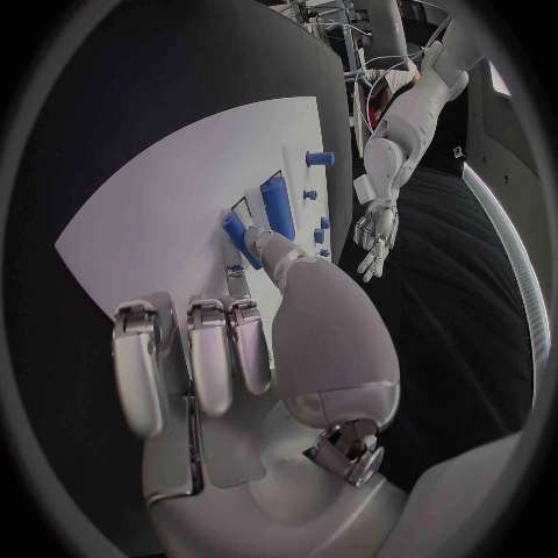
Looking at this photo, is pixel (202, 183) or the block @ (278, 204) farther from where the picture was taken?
the block @ (278, 204)
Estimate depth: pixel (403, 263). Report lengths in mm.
771 mm
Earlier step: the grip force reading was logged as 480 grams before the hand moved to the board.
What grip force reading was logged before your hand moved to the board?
The logged grip force reading was 480 grams.
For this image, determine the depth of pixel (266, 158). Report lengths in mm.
160 mm
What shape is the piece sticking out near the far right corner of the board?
It is a cylinder.
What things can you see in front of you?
I can see my silvery hand, a pale board with several coloured pieces on it, another robot arm and hand, some cables and a dark cloth-like surface.
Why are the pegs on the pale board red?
The pegs on the board are actually blue, not red.
